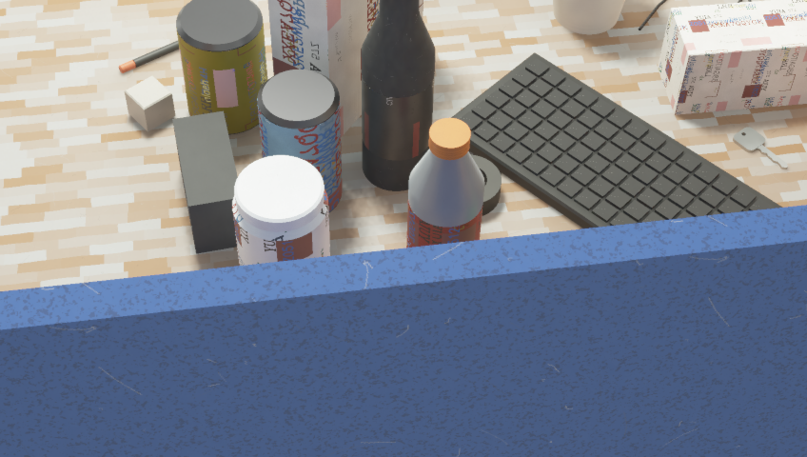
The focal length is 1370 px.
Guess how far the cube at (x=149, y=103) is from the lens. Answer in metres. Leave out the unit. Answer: 1.214
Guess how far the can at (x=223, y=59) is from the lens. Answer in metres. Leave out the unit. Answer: 1.157
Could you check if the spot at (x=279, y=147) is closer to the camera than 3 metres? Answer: yes
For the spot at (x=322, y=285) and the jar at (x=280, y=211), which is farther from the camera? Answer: jar at (x=280, y=211)
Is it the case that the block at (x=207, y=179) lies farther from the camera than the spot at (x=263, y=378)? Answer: yes
